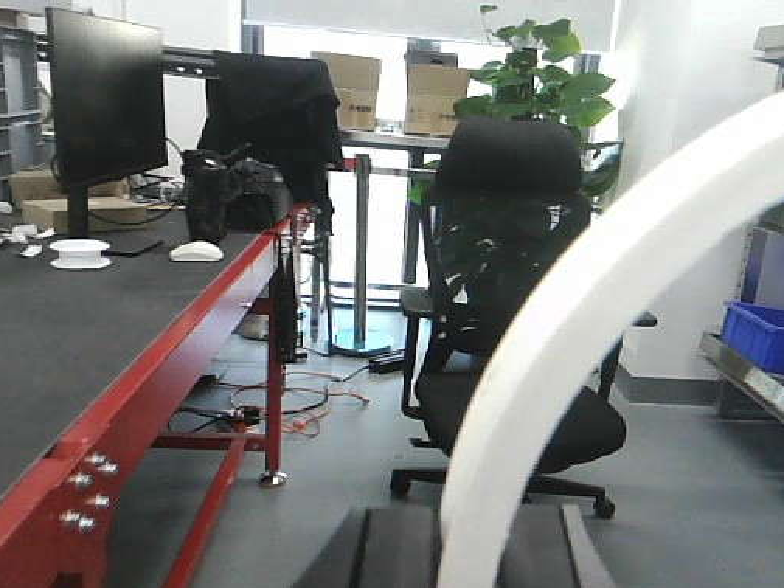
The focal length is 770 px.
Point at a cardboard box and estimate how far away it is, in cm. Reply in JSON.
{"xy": [433, 86], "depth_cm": 306.1}
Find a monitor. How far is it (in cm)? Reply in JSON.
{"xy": [106, 61], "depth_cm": 148.0}
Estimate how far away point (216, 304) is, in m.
1.337
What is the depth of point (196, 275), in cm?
147.1
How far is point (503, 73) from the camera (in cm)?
301.9
